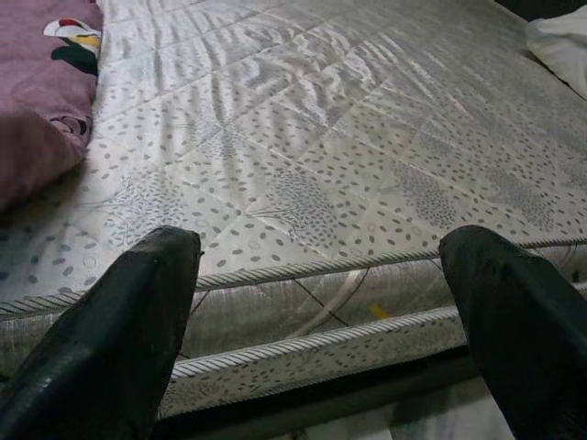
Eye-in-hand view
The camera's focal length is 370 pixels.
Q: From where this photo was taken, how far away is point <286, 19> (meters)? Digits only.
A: 0.709
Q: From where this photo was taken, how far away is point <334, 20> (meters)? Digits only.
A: 0.765
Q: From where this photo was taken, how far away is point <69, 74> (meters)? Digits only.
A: 0.388
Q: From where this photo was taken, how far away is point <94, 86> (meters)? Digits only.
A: 0.407
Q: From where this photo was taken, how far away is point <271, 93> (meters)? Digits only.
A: 0.502
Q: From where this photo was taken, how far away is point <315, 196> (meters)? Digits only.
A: 0.377
